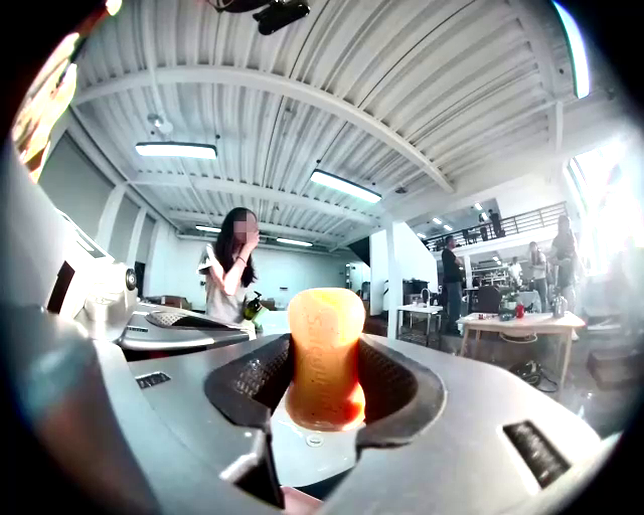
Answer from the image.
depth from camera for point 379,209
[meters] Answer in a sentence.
Point 379,209 sits about 3.63m away.
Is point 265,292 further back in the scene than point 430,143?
Yep.
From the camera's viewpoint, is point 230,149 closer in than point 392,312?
Yep.
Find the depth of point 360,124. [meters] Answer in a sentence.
Point 360,124 sits about 1.35m away.
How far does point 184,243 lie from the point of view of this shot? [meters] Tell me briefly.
Somewhere near 4.47m.
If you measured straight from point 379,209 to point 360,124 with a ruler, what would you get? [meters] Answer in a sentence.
It comes to 2.49m.
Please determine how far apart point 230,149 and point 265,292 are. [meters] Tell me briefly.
Approximately 4.65m.
